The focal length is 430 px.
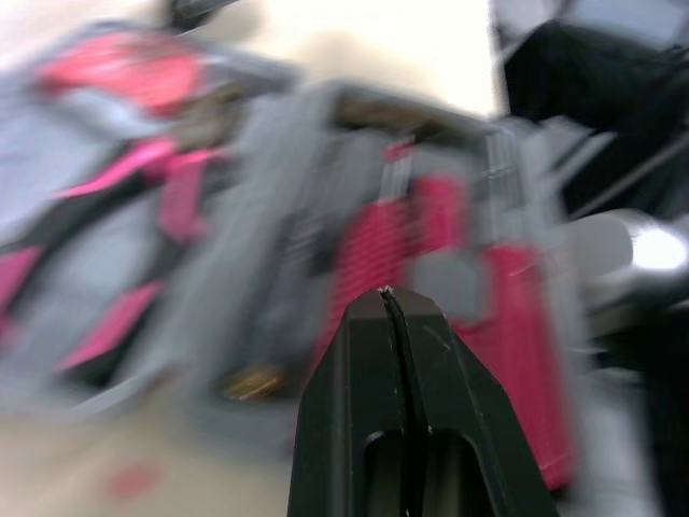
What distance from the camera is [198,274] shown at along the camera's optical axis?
13.2 cm

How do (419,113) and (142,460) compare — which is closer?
(142,460)

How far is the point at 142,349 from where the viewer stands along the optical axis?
4.52 inches

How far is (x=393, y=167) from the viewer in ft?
0.64

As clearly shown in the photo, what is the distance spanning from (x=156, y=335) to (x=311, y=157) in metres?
0.10

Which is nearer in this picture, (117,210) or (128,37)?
(117,210)

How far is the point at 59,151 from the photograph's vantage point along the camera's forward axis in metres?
0.16

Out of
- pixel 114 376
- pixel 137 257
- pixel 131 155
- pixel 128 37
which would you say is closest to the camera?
pixel 114 376

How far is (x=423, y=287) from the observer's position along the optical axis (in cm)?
15.1

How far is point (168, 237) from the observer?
14.0cm

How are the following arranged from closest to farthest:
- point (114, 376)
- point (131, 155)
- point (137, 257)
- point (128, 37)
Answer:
1. point (114, 376)
2. point (137, 257)
3. point (131, 155)
4. point (128, 37)

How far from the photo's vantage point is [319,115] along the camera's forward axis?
0.679 feet

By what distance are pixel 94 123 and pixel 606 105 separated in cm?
89.7

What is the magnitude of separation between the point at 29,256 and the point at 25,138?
0.218ft

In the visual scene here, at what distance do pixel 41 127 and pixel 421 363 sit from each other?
18.2cm

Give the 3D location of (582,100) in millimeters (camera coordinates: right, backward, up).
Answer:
(461, -816, 307)

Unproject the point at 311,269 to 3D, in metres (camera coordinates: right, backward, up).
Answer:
(-0.012, -0.149, -0.004)

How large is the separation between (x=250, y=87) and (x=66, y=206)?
0.11 m

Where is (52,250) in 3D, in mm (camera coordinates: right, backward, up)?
(-91, -130, 2)

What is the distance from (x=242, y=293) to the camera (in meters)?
0.13

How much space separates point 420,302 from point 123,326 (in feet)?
0.28

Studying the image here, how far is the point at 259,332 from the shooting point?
0.420 ft
